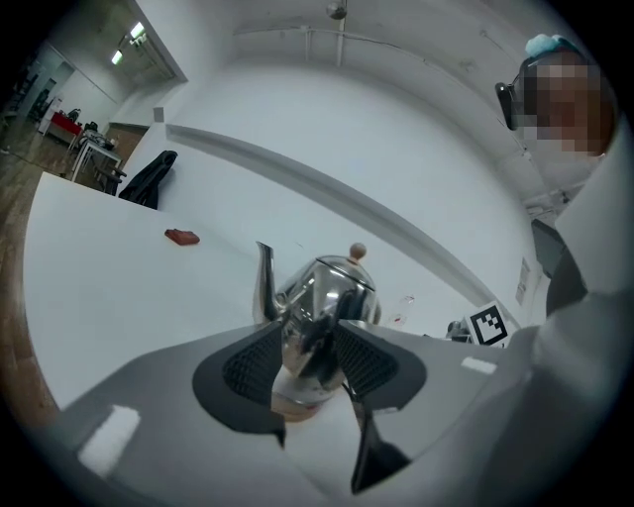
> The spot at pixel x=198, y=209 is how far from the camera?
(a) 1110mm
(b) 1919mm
a
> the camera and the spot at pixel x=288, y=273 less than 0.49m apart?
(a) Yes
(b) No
b
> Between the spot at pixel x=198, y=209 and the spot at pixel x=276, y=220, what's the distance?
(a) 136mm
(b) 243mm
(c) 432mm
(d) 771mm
d
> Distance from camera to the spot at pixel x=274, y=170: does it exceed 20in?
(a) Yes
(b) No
a
